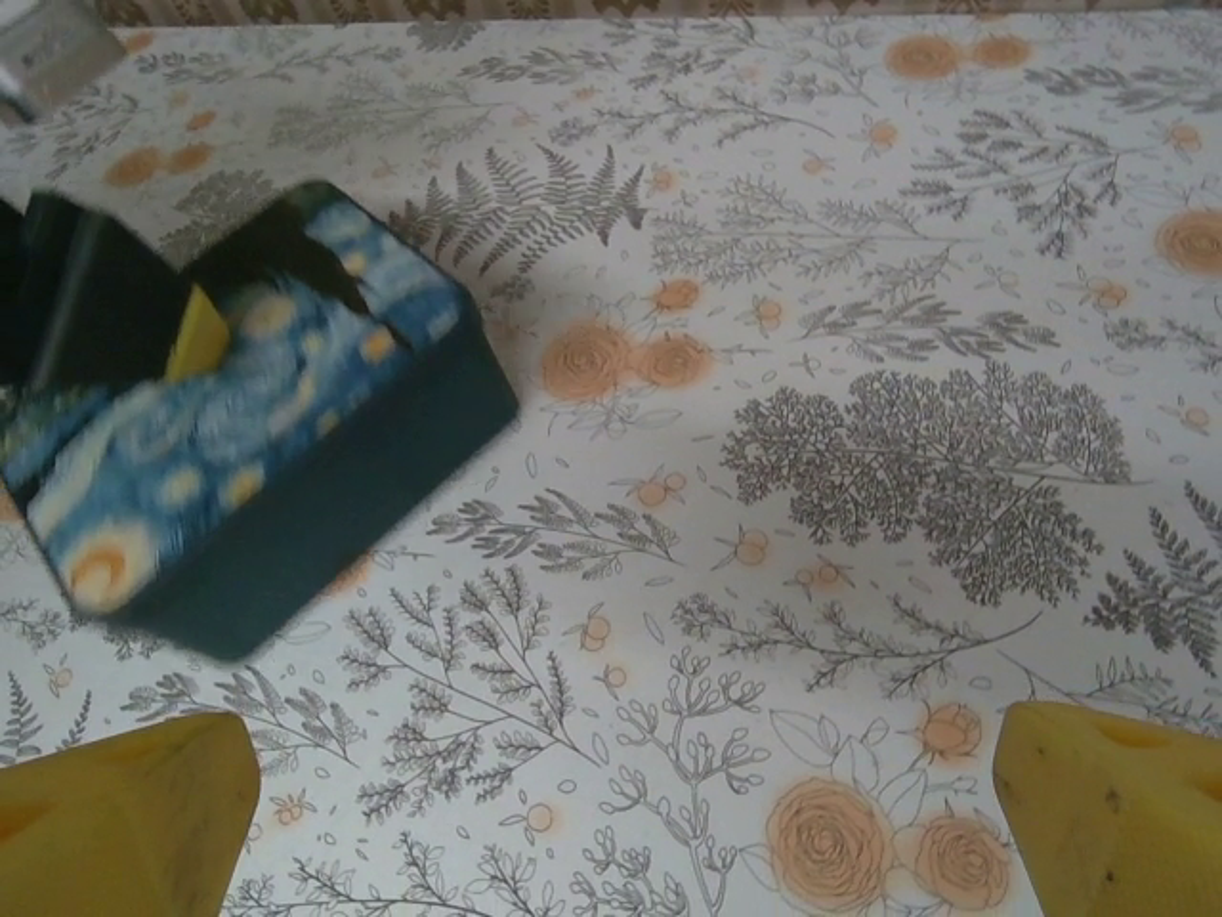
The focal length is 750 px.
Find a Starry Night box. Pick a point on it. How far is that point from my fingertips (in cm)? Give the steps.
Where the fingertips would meet: at (626, 742), depth: about 9.3 cm
Starry Night box: at (197, 505), depth: about 25.4 cm
Ahead = object depth - fingertip depth = 25.4 - 9.3 = 16.1 cm
Right of the fingertips: about -14.5 cm
Down from the fingertips: about -1.9 cm
Distance = sqrt(ahead^2 + right^2 + down^2) = sqrt(16.1^2 + (-14.5)^2 + (-1.9)^2) = 21.8 cm
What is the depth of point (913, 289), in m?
0.341
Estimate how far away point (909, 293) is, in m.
0.341
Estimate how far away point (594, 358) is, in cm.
35.2
